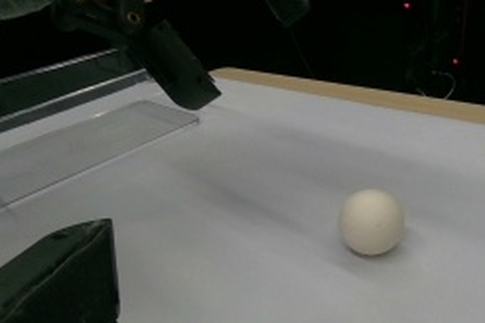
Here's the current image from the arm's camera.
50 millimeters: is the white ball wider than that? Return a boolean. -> False
